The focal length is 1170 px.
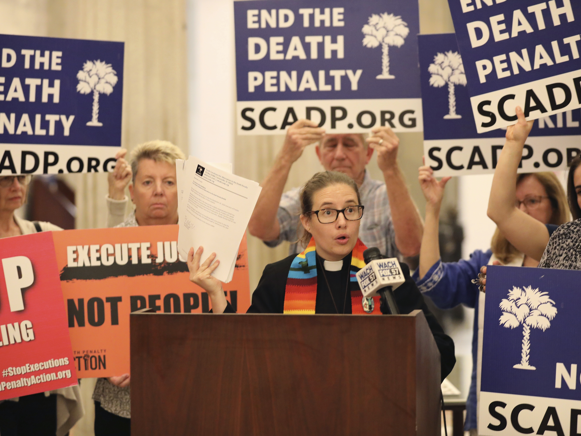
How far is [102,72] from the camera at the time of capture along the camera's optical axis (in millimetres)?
5571

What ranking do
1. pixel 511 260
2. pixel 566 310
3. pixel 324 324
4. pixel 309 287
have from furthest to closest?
pixel 511 260
pixel 309 287
pixel 566 310
pixel 324 324

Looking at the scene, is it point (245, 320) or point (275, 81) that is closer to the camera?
point (245, 320)

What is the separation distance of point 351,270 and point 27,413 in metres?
2.11

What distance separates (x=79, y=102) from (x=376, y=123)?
4.63 ft

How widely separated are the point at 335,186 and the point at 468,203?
585 centimetres

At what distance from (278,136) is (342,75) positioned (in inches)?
157

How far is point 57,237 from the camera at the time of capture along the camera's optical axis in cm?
480

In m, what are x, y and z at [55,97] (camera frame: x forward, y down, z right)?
(5.52, -0.57, -1.11)

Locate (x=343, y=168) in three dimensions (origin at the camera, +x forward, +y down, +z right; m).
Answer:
(5.77, -0.24, 0.26)

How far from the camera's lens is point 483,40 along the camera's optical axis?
15.1 ft

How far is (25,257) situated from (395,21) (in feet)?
7.09

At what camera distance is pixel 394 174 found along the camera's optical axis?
535cm

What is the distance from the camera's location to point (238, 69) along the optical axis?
555 centimetres

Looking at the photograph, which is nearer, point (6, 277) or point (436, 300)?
point (6, 277)

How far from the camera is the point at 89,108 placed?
5.57 meters

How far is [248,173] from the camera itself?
9421 millimetres

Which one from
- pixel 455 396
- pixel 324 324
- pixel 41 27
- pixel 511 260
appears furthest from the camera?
pixel 41 27

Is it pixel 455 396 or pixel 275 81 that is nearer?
pixel 275 81

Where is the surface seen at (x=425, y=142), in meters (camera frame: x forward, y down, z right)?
(5.28, -0.34, 0.61)

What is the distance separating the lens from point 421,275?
198 inches

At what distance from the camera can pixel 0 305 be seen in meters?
4.32

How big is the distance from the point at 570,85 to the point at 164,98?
5628 mm
